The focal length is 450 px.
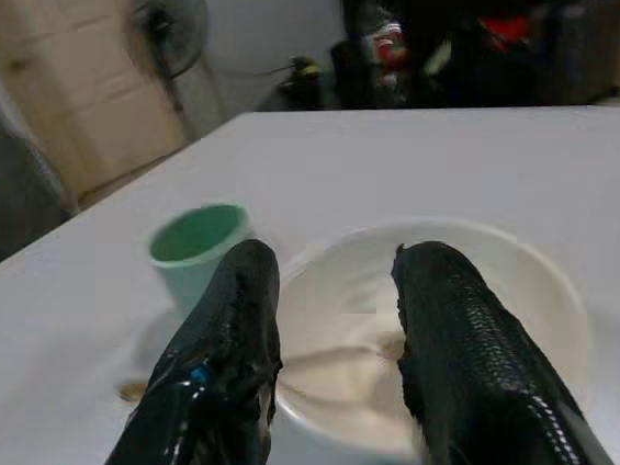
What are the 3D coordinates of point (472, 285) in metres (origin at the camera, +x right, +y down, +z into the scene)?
(0.027, 0.009, 0.074)

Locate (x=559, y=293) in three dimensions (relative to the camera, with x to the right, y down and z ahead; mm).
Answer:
(123, 30, 221)

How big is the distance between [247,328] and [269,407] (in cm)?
1.7

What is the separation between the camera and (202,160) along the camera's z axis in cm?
77.2

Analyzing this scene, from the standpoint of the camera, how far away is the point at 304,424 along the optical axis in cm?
21.2

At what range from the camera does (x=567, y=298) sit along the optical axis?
216 millimetres

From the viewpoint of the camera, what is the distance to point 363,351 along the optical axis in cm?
28.2

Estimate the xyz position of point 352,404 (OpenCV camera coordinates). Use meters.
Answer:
(0.024, 0.096, 0.252)

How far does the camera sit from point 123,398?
0.335 metres

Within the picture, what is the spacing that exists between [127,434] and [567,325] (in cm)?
20.7

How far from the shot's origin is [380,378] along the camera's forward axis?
26.2 cm

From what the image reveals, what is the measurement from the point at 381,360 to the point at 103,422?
0.207 meters

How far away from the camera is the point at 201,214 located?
1.185 ft

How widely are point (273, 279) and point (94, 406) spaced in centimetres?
32.1

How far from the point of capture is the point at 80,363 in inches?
15.00

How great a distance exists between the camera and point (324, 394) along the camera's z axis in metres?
0.252
